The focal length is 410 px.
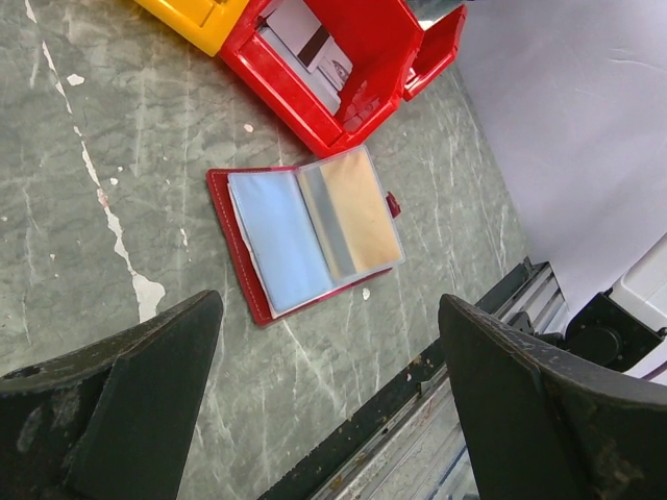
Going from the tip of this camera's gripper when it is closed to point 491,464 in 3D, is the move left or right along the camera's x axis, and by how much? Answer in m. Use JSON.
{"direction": "right", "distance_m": 0.039}

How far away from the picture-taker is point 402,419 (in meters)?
0.339

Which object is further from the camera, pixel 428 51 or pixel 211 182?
pixel 428 51

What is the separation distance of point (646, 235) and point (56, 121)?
710 mm

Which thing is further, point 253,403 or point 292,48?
point 292,48

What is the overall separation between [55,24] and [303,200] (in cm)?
17.9

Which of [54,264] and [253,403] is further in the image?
[253,403]

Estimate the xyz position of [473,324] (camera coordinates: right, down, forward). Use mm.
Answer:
(39, 20, 114)

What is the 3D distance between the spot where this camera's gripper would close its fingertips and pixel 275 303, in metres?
0.116

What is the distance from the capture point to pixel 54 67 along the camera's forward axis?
0.216 m

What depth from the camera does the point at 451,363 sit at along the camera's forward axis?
13.8 centimetres

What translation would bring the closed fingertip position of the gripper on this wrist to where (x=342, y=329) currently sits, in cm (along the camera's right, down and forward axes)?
(0.6, 4.0, 16.1)

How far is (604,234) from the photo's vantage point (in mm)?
621

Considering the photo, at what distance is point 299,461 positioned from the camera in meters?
0.254

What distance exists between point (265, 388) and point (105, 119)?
182 mm

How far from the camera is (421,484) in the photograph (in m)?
0.322

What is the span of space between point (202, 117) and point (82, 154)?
0.085m

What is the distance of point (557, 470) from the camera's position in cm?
7.2

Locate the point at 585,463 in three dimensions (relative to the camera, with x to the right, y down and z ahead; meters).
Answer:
(0.040, 0.033, 0.064)

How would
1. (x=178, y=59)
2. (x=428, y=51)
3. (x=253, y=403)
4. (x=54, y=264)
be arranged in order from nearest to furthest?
1. (x=54, y=264)
2. (x=253, y=403)
3. (x=178, y=59)
4. (x=428, y=51)

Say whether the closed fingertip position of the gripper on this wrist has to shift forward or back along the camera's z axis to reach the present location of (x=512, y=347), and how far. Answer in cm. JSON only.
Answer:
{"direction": "back", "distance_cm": 5.6}

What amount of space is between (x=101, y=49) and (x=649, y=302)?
462 mm

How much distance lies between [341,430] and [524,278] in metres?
0.432

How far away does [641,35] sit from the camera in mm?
534

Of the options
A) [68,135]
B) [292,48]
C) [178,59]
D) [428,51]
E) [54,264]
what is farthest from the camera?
[428,51]

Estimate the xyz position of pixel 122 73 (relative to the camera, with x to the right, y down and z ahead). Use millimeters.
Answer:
(-126, -108, 242)

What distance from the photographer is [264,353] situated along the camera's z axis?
25.7 centimetres
